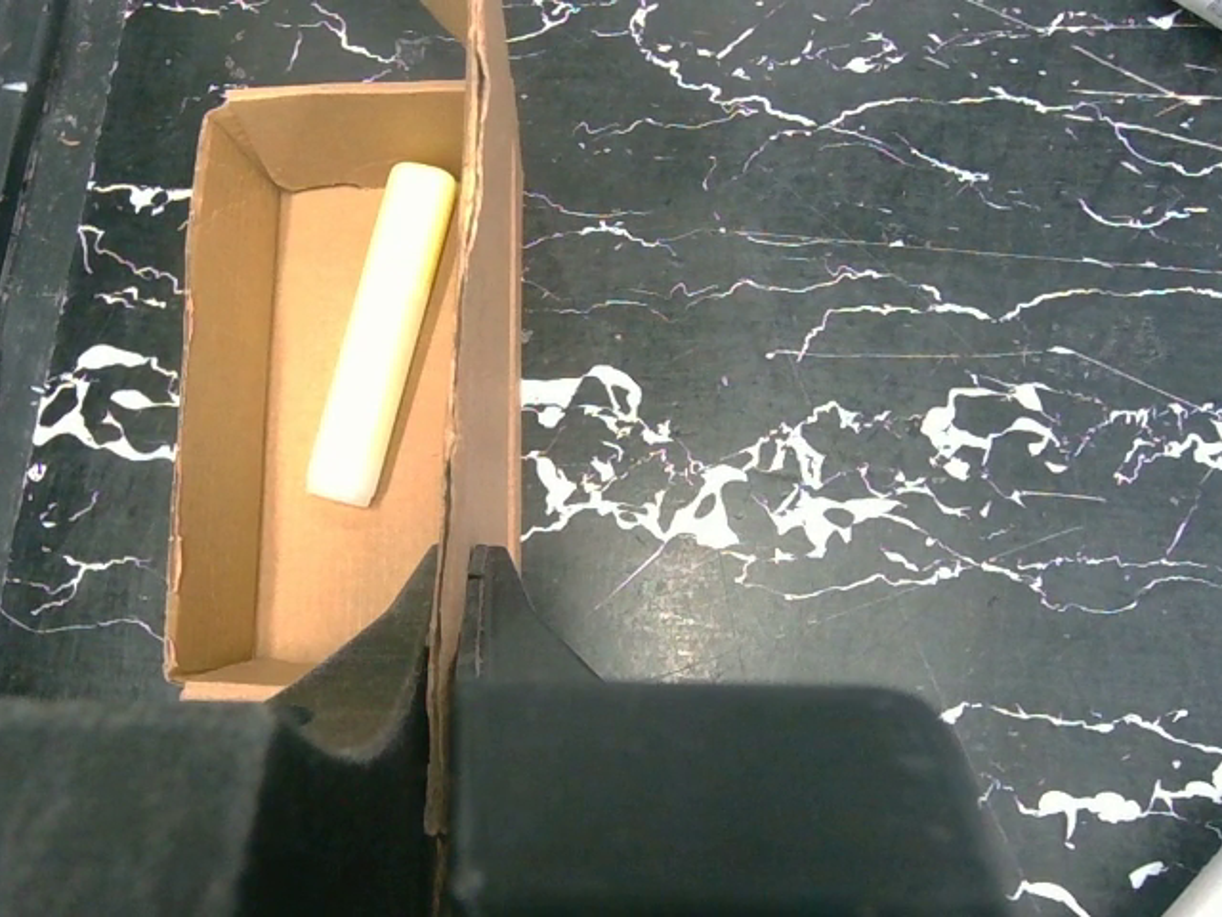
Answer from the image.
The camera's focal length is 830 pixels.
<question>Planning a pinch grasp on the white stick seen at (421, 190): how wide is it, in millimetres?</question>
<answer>23mm</answer>
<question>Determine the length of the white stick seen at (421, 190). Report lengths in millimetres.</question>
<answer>114mm</answer>
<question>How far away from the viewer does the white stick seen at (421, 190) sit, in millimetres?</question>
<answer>276mm</answer>
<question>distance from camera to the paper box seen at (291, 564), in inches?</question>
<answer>11.0in</answer>
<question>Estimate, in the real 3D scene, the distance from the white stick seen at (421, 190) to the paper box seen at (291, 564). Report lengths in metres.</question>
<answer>0.133m</answer>
